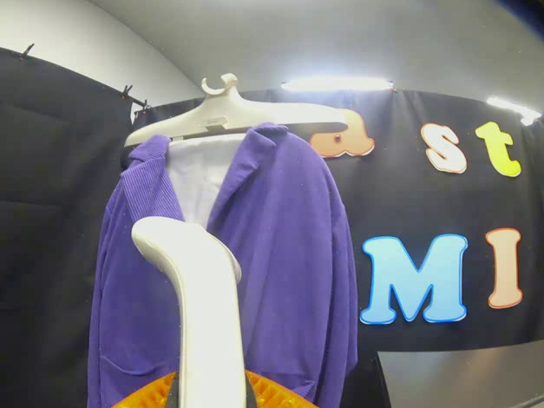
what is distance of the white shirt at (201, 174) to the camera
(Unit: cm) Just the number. 39
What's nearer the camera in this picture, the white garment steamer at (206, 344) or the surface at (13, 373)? white garment steamer at (206, 344)
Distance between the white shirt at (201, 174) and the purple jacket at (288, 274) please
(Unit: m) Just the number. 0.20
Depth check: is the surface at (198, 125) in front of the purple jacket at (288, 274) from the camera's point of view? no
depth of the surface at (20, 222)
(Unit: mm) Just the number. 600
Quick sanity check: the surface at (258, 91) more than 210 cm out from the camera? no
